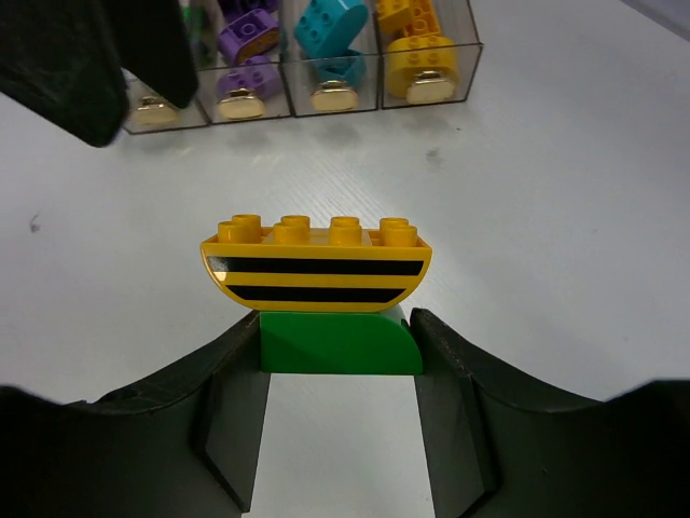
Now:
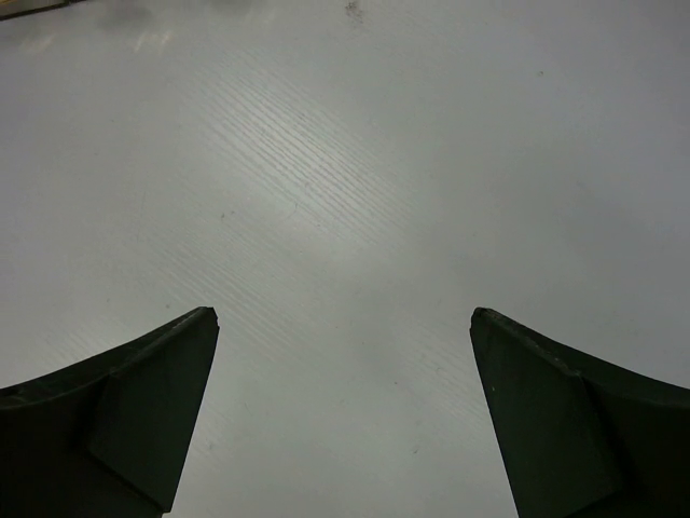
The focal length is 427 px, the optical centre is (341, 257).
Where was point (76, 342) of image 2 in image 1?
hidden
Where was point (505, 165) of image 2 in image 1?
[553, 308]
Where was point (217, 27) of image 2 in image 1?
[319, 156]
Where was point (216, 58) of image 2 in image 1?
[313, 181]
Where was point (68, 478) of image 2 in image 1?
on the gripper
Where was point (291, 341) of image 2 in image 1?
[336, 437]
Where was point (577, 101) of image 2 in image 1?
[627, 260]
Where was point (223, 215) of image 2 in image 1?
hidden
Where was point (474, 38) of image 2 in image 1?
[536, 192]
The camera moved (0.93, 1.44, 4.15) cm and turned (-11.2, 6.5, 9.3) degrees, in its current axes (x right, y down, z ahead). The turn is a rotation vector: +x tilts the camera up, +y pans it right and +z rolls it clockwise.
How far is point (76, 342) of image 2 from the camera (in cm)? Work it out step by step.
Same point in image 1: hidden, so can't triangulate
Depth by eye ~ 27.1 cm
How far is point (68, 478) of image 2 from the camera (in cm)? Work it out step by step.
Same point in image 1: it moves with the camera, so can't triangulate
Depth by eye ~ 7.2 cm
